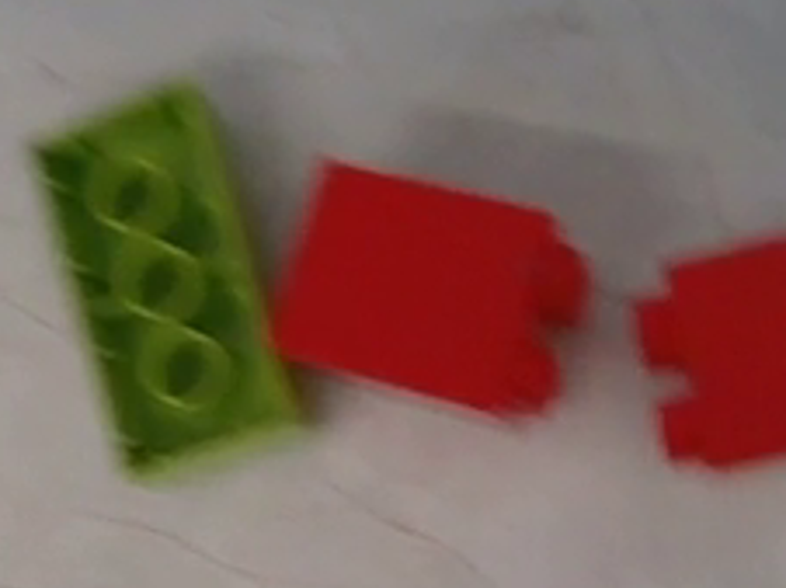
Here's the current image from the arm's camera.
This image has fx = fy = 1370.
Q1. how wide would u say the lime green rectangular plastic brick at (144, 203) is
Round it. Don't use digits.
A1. Three centimetres

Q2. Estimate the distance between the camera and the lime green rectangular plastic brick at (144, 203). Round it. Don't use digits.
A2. Twenty-four centimetres

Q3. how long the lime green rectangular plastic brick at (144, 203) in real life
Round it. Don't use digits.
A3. Six centimetres

